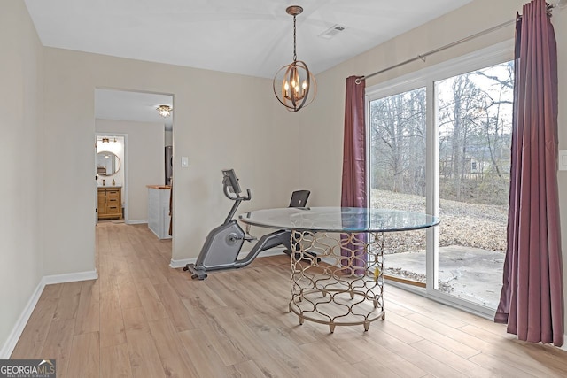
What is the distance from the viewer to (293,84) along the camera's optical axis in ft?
9.00

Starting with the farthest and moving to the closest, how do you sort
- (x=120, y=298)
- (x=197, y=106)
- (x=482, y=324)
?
(x=197, y=106), (x=120, y=298), (x=482, y=324)

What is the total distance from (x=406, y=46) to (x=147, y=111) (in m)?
5.29

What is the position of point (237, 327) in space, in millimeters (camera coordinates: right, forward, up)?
(-318, 2518, -962)

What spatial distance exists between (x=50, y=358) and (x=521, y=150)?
310 cm

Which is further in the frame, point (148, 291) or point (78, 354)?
point (148, 291)

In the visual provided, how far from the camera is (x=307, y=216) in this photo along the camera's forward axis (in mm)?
2709

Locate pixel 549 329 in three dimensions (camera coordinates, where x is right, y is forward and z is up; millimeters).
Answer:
(1596, 2168, -845)

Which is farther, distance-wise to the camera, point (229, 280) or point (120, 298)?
point (229, 280)

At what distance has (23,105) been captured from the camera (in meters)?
2.69

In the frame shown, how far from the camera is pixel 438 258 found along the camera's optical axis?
309 cm

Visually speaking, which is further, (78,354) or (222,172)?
(222,172)

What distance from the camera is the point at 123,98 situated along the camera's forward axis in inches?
230

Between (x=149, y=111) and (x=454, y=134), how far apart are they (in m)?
5.71

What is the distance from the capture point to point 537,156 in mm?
2193

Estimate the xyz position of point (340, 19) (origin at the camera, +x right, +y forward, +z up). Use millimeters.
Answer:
(482, 3049, 1427)

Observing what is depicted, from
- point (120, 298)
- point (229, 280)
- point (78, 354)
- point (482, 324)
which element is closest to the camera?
point (78, 354)

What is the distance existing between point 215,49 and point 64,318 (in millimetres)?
2783

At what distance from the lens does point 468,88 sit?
2.83 metres

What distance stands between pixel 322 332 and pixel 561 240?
5.20 ft

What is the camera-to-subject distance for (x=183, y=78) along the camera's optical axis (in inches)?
168

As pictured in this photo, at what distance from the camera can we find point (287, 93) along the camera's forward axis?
283 cm

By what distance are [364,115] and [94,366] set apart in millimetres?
3164
